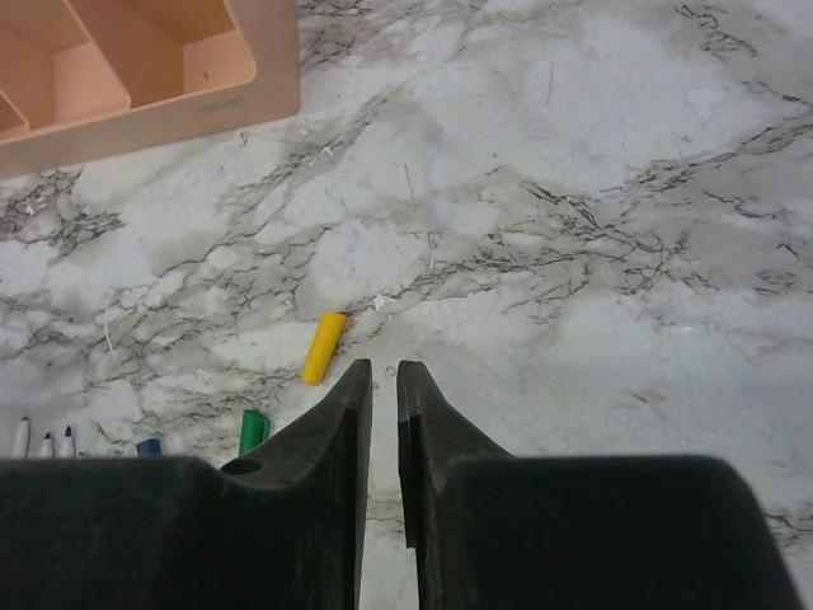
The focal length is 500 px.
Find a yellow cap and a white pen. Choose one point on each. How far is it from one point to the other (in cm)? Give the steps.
Yellow cap: at (325, 339), depth ≈ 26.4 cm
White pen: at (23, 431), depth ≈ 34.5 cm
Gap across the image ≈ 23.6 cm
Depth gap = 34.5 − 26.4 = 8.1 cm
Total distance = √(gap across the image² + depth gap²) = √(23.6² + 8.1²) = 25.0 cm
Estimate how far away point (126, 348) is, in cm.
32.0
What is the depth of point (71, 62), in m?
0.311
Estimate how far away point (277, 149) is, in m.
0.290
